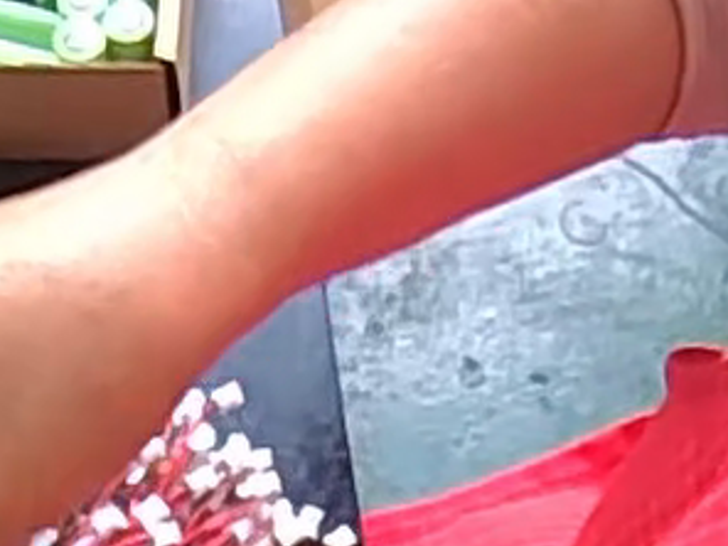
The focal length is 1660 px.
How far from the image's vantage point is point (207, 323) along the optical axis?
286 millimetres

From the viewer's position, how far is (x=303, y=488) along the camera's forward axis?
437 mm

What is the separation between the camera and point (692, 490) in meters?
0.380

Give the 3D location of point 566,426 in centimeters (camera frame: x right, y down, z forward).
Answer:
(15.4, 11.6, 129.0)

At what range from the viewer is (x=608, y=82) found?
1.228 ft

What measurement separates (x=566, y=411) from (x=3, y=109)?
89.2cm

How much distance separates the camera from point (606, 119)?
1.270 ft

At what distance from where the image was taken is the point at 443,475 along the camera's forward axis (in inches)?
50.77

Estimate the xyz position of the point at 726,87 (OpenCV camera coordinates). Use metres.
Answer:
(0.085, -0.044, 0.394)

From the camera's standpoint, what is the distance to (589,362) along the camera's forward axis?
4.210 ft

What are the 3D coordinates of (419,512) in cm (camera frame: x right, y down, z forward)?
(1.9, 8.2, 57.9)

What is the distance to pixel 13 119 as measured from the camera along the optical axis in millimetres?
452

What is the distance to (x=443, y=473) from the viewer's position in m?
1.290
